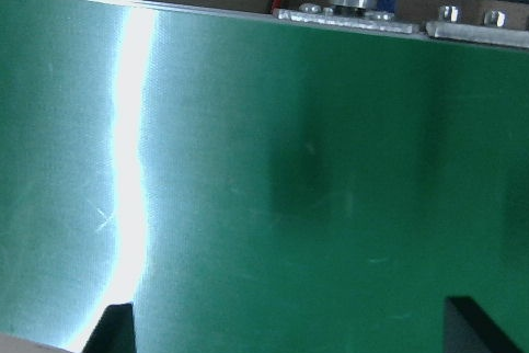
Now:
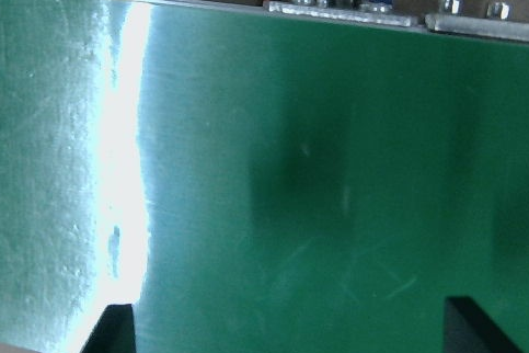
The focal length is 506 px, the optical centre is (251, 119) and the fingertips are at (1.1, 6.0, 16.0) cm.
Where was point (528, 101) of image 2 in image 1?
[524, 103]
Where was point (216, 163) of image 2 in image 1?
[224, 162]
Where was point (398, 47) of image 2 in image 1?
[400, 53]
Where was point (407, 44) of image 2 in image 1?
[409, 50]
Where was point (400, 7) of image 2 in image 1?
[402, 15]
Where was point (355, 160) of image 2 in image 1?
[359, 159]
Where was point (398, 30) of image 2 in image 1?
[400, 36]
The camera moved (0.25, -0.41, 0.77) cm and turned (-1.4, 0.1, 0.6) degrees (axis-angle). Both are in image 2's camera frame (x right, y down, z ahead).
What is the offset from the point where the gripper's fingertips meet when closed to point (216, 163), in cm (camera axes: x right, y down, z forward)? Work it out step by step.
Same point in image 1: (224, 162)
Lens distortion: small
Corrected for the turn = (224, 162) rotated by (1.4, -0.1, -0.6) degrees = (224, 150)
Disparity in y = 150 - 163 = -13 px
Pixels from centre = 150 - 119 = 31 px
Depth = (focal length * move down - pixels from centre * move ahead) / disparity = (506 * (-0.41) - 31 * 0.77) / (-13) = (-207.46 - 23.87) / (-13) = -231.33 / (-13) = 17.8 cm
Right of the camera = (x - centre x) * depth / focal length = (216 - 251) * 17.8 / 506 = -1.2 cm
Down from the camera = (y - centre y) * depth / focal length = (163 - 119) * 17.8 / 506 = 1.5 cm
Offset = (right, down, depth) - fingertips = (-1.2, 1.5, 17.8) - (1.1, 6.0, 16.0) = (-2.3, -4.5, 1.8) cm
Would the fingertips close on that exact spot? no
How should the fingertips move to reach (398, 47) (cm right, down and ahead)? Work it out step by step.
Same point in image 1: (400, 53)
Lens distortion: small
Corrected for the turn = (400, 53) rotated by (1.4, -0.1, -0.6) degrees = (399, 39)
Disparity in y = 39 - 47 = -8 px, too small to triangulate
Depth by eye: about 15.8 cm
Right of the camera = (x - centre x) * depth / focal length = (398 - 251) * 15.8 / 506 = 4.6 cm
Down from the camera = (y - centre y) * depth / focal length = (47 - 119) * 15.8 / 506 = -2.2 cm
Offset = (right, down, depth) - fingertips = (4.6, -2.2, 15.8) - (1.1, 6.0, 16.0) = (3.5, -8.2, -0.2) cm
Would the fingertips close on that exact spot? no
